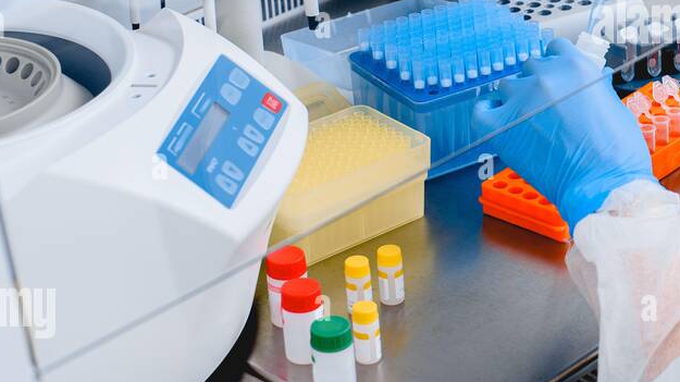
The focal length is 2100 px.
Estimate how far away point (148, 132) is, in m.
1.098
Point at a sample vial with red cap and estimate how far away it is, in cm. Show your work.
Position in the image: (300, 318)
Opposite edges: (297, 365), (305, 278)
Size in pixels = √((305 − 297)² + (365 − 278)²) = 87 px
Real size ≈ 5.1 cm
Depth = focal length × real size ÷ size in pixels = 2100 × 5.1 ÷ 87 = 123.1 cm
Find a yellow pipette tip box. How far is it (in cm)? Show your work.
Position in the image: (351, 182)
Opposite edges: (273, 244), (410, 127)
Size in pixels = √((410 − 273)² + (244 − 127)²) = 180 px
Real size ≈ 10.9 cm
Depth = focal length × real size ÷ size in pixels = 2100 × 10.9 ÷ 180 = 127.2 cm
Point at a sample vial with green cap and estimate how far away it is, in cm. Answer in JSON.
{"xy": [333, 360], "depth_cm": 121.6}
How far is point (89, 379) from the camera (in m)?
1.170
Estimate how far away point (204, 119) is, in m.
1.131
